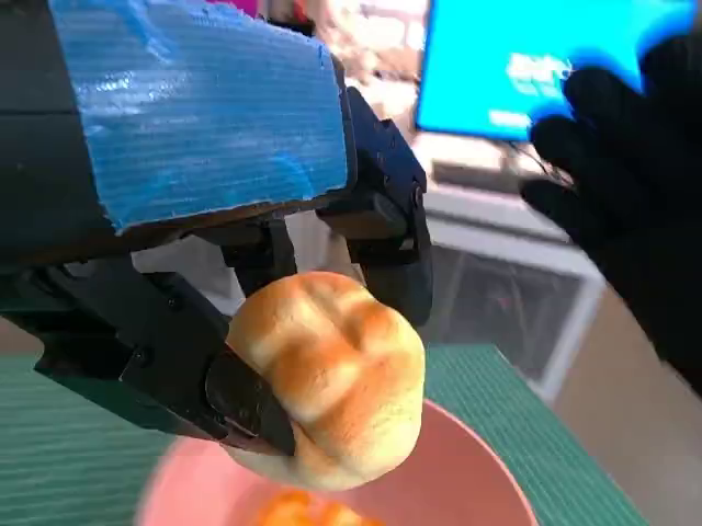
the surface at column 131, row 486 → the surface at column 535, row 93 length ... 43.5 inches
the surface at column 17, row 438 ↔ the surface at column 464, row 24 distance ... 44.3 inches
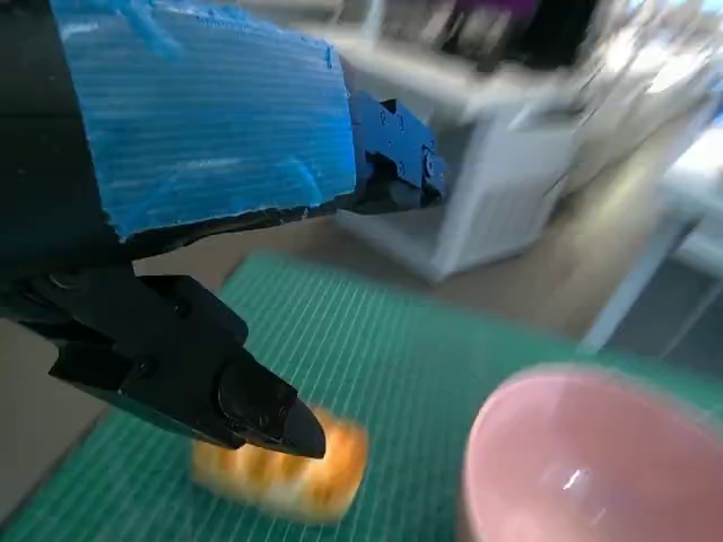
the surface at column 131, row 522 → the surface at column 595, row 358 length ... 15.5 inches
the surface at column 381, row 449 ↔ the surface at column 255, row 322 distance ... 5.9 inches
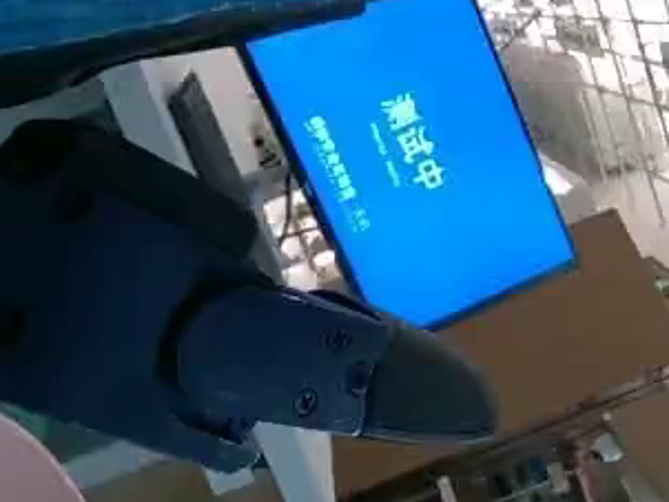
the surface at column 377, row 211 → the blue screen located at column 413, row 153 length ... 3.9 inches
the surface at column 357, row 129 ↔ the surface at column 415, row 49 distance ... 5.6 inches
